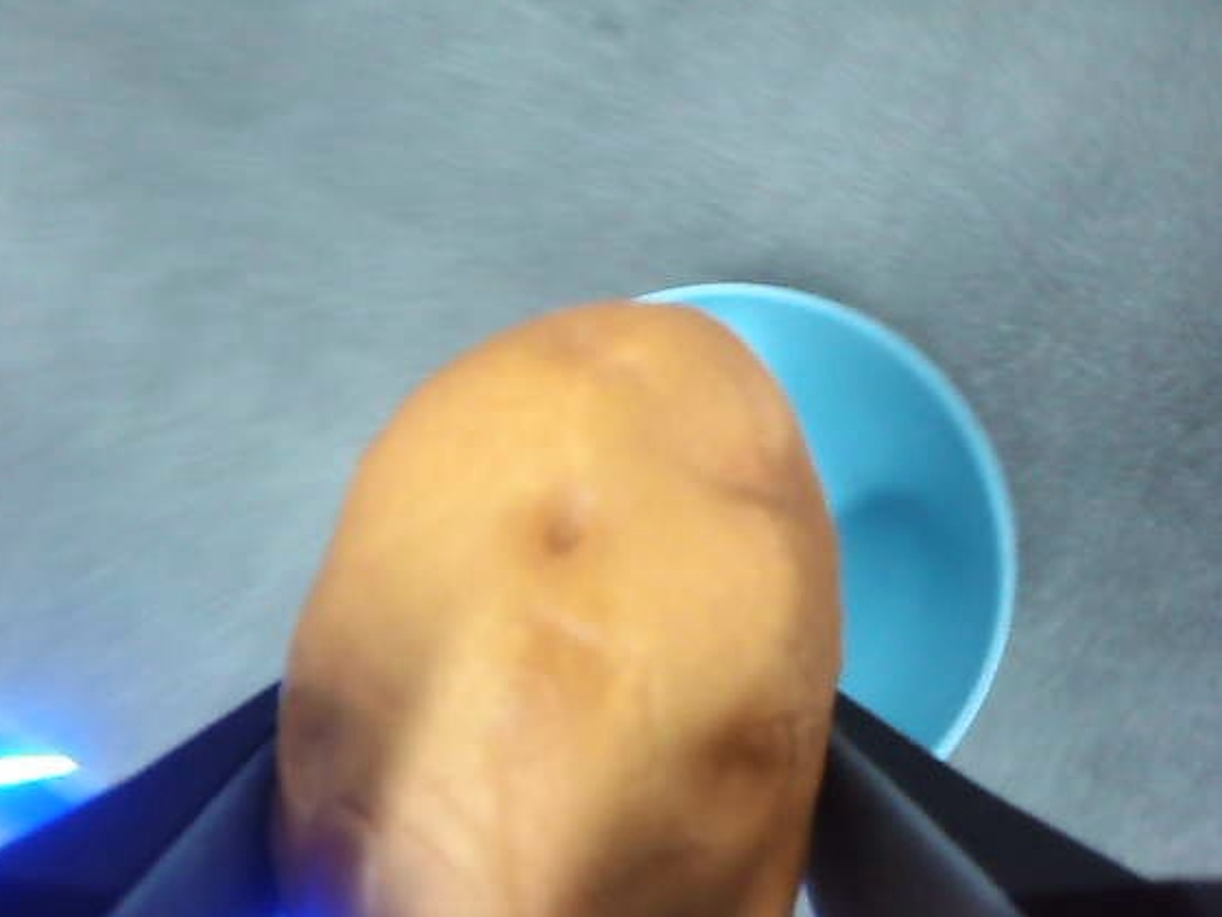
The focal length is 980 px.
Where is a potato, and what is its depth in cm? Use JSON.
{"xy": [566, 656], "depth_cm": 8.0}
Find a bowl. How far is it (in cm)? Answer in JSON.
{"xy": [926, 544], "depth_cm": 23.0}
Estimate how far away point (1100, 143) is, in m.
0.27
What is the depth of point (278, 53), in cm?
29.2
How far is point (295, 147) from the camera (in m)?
0.29
